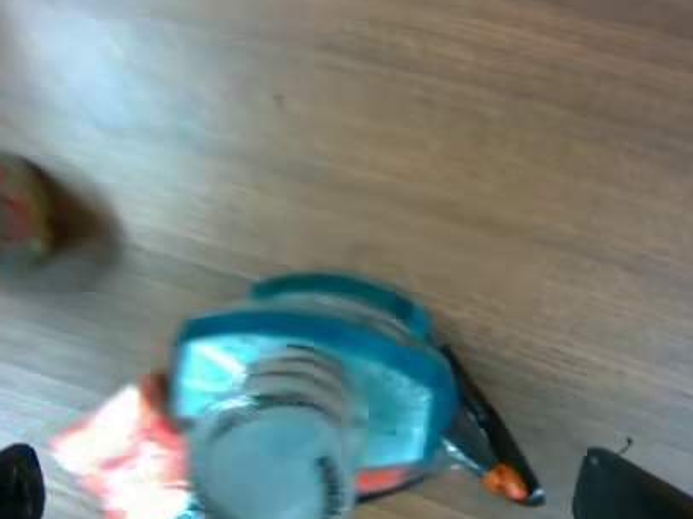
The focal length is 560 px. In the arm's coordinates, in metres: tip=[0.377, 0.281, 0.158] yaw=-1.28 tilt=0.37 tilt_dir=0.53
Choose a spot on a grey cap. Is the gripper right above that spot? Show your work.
Grey cap: pixel (272, 460)
Spot straight below the gripper: (310, 459)
Offset right in the image: about -0.007 m
Offset up in the image: about 0.000 m
Image right, in the arm's axes = (cos(yaw), sin(yaw)) = (cos(-1.28), sin(-1.28)) = (0.287, -0.958)
Image up, in the arm's axes = (-sin(yaw), cos(yaw)) = (0.958, 0.287)
Move = offset right * image right + offset up * image up = -0.007 * (0.287, -0.958) + 0.000 * (0.958, 0.287) = (-0.002, 0.007) m
Goal = tip + move = (0.377, 0.281) + (-0.002, 0.007) = (0.375, 0.288) m
Distance to move = sqrt((-0.002)^2 + 0.007^2) = 0.007 m
Lined up (within 0.02 m)? 0.007 < 0.02, so yes
